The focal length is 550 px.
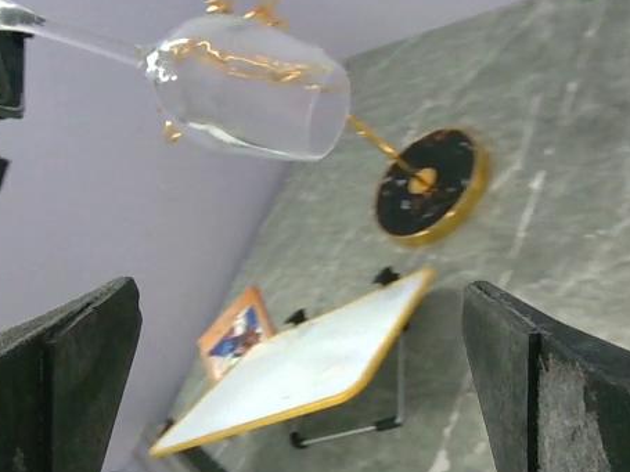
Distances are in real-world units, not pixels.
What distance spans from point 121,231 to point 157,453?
38.9cm

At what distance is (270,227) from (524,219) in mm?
468

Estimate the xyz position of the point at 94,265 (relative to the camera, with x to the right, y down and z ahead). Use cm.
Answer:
(-33.1, 4.4, 82.2)

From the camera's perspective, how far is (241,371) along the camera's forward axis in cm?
64.3

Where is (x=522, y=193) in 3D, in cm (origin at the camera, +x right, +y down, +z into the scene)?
(21.2, -4.4, 55.2)

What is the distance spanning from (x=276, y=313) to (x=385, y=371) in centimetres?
24.2

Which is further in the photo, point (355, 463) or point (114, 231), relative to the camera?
point (114, 231)

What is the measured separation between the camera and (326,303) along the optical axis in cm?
70.2

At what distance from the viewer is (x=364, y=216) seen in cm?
73.0

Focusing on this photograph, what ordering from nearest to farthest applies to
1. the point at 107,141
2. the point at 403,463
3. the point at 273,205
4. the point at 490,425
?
the point at 490,425
the point at 403,463
the point at 107,141
the point at 273,205

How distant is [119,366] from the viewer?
13.1cm

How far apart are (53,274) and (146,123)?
10.47 inches

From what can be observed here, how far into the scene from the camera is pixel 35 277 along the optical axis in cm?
77.7

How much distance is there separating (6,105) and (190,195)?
1.924 feet

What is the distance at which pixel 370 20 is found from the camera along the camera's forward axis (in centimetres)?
88.8

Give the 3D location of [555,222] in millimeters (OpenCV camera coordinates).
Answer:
(226, -13, 505)

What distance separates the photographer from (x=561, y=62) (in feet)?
1.959

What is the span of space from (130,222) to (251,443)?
38.7cm

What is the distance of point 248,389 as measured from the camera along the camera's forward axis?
55.7 cm

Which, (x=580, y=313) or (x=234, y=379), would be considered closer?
(x=580, y=313)

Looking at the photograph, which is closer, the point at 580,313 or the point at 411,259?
the point at 580,313

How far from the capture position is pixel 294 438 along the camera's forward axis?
2.019 ft

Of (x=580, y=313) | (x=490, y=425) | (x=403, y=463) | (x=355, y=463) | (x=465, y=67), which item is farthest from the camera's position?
(x=465, y=67)
